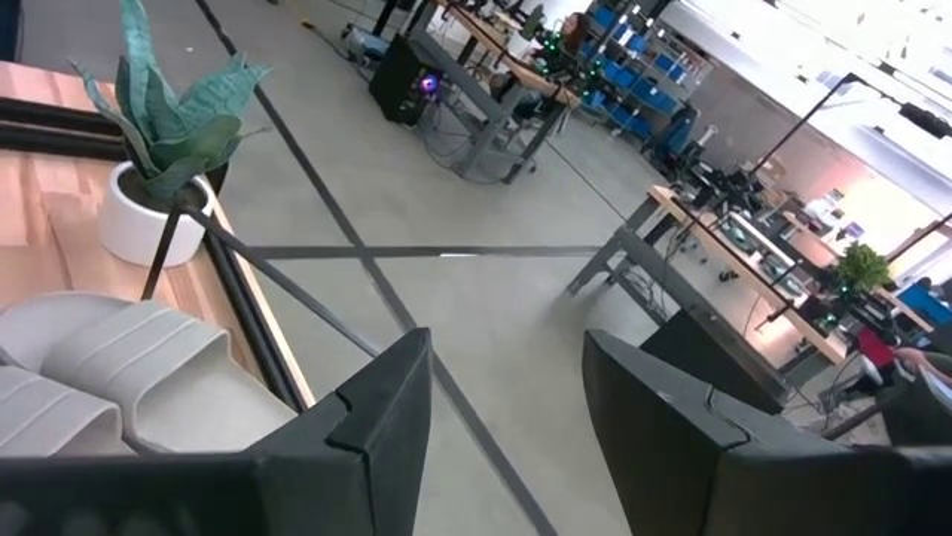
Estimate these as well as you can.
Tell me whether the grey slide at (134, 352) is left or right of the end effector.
Left, I think.
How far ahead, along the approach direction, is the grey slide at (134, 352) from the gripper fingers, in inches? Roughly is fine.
Roughly 8 inches ahead of the tips.
